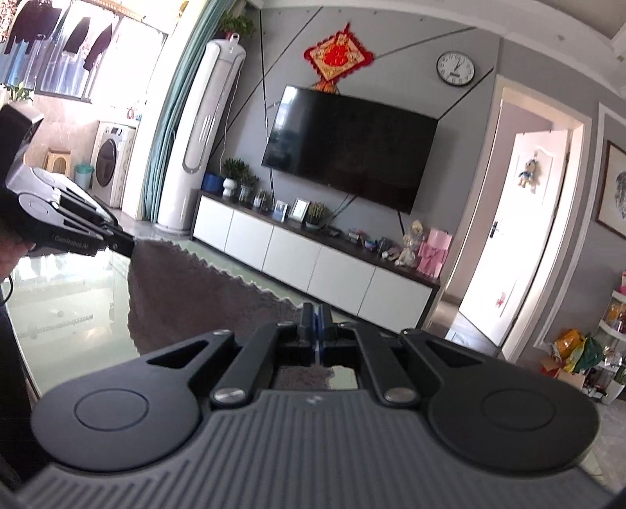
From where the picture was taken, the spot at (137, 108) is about 2.3m away.
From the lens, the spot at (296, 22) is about 2.1m away.
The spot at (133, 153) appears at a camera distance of 2.2m.
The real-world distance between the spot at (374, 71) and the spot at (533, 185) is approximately 1.6m.
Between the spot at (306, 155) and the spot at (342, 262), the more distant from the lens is the spot at (306, 155).
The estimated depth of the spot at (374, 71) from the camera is 1.9m.
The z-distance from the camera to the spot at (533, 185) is 1.9m.
